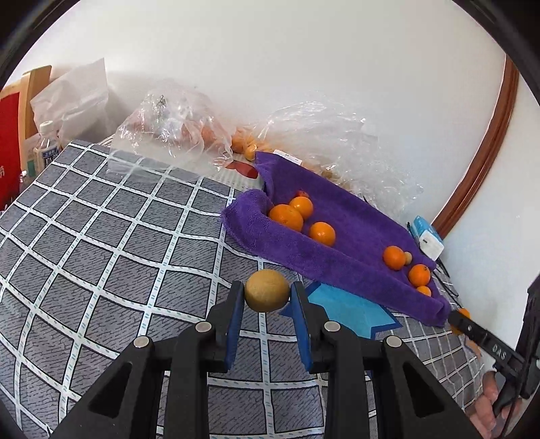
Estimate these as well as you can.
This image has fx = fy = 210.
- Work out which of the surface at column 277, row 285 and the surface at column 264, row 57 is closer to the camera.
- The surface at column 277, row 285 is closer to the camera.
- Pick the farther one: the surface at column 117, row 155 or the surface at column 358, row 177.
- The surface at column 358, row 177 is the more distant one.
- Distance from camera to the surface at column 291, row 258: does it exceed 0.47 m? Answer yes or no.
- no
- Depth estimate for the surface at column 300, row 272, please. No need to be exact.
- It's roughly 0.20 m from the lens.
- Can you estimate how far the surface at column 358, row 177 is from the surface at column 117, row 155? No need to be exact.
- Close to 0.46 m.
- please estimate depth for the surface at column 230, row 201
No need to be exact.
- Somewhere near 0.24 m.
